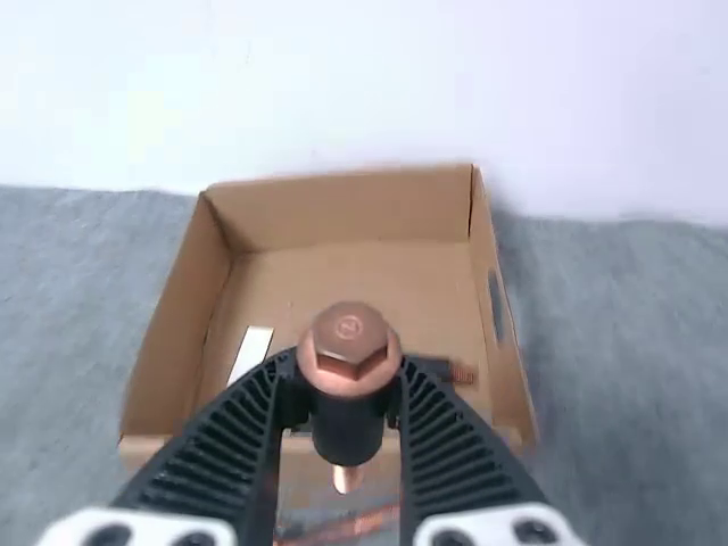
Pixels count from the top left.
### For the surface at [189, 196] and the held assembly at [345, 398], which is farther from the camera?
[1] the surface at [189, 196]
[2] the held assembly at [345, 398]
[1]

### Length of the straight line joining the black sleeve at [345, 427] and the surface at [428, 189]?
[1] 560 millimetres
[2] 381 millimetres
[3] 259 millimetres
[3]

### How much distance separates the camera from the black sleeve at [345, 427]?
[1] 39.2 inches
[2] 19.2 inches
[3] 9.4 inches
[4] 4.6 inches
[4]

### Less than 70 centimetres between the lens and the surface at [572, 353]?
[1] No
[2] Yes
[2]

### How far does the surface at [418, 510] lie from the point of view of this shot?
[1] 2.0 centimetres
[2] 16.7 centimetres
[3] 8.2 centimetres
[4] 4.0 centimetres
[3]

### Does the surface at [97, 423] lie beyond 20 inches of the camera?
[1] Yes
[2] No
[2]

